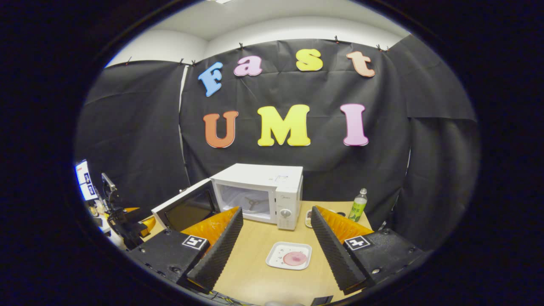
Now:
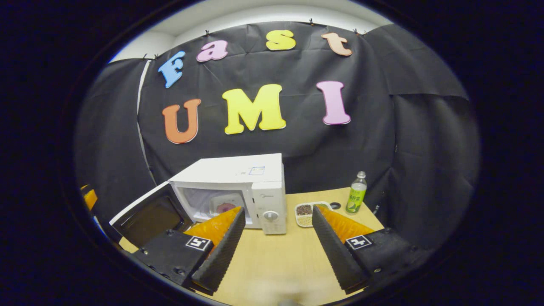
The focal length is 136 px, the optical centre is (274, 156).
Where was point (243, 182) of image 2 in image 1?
[270, 186]
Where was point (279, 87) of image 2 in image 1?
[307, 108]
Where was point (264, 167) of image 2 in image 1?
[288, 176]
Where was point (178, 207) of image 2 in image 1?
[214, 200]
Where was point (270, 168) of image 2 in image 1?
[291, 177]
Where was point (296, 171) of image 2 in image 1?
[314, 183]
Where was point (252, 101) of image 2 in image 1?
[283, 119]
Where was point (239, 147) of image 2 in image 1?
[269, 158]
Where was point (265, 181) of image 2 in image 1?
[286, 186]
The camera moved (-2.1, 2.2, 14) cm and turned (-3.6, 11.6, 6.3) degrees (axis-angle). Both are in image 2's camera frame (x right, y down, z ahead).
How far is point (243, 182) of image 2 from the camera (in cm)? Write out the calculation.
In image 1: (270, 186)
Lens distortion: small
With the camera's turn undone = (270, 186) rotated by (3.6, -11.6, -6.3) degrees = (245, 180)
Shift in x = 245 − 243 = 2 px, too small to triangulate
Depth by eye ≈ 37.8 cm
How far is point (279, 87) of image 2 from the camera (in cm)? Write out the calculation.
In image 1: (307, 108)
Lens distortion: too large to triangulate
Depth by eye ≈ 69.3 cm
